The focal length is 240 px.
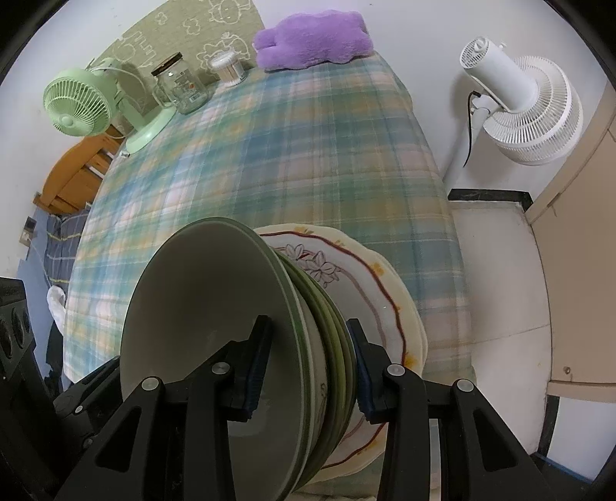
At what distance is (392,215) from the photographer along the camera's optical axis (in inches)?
8.19

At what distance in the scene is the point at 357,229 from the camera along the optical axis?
213 mm

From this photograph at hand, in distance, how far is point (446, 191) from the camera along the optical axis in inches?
24.16

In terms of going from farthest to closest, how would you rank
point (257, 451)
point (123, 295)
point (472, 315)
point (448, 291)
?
1. point (472, 315)
2. point (123, 295)
3. point (448, 291)
4. point (257, 451)

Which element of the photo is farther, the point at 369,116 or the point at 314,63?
the point at 314,63

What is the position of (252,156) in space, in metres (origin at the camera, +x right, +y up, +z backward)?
(-0.069, 0.140, -0.281)

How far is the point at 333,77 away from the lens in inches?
12.15

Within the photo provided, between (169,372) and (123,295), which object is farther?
(123,295)

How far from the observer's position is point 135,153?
0.41 meters

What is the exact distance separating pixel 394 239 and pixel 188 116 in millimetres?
474

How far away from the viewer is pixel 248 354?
82 mm

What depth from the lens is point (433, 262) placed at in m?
0.18

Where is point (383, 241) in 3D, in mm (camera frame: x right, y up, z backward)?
(69, 20, -203)

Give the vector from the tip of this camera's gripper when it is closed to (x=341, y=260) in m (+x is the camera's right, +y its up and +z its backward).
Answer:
(0.022, 0.039, -0.024)

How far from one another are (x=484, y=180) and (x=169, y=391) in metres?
1.12

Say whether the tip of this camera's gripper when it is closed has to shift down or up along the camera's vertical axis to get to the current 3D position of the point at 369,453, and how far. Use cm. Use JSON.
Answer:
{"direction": "down", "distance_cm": 8.7}

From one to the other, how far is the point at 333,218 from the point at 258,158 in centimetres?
13.7

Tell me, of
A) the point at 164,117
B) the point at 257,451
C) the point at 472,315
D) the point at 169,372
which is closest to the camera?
the point at 257,451

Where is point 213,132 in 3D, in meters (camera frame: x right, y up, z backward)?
(-0.154, 0.219, -0.329)

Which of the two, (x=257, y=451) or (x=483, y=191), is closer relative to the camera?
(x=257, y=451)

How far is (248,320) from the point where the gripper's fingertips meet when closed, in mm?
33

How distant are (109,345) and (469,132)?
79.2 cm

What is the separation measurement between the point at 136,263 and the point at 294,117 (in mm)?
306

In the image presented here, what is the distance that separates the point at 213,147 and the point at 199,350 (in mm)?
306

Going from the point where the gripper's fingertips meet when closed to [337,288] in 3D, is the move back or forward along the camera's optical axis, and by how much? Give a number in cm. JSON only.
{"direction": "forward", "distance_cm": 2.8}

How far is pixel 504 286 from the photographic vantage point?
74.8 cm

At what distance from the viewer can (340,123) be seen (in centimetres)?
26.4
